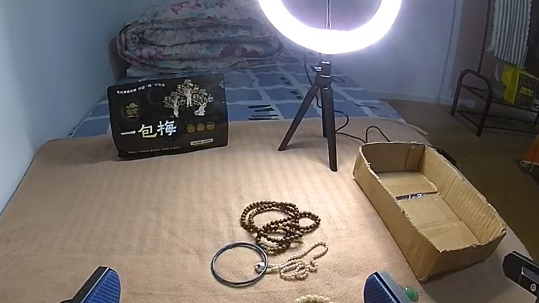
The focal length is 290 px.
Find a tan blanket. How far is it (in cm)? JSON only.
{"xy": [167, 220], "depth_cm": 43.2}
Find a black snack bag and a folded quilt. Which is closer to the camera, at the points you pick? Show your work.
Black snack bag: pixel (170, 115), depth ~ 55.4 cm
Folded quilt: pixel (201, 29), depth ~ 107.8 cm
Comparison: 55.4 < 107.8
Closer to the camera: black snack bag
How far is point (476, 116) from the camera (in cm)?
163.5
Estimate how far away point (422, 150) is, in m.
0.492
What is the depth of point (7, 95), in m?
0.455
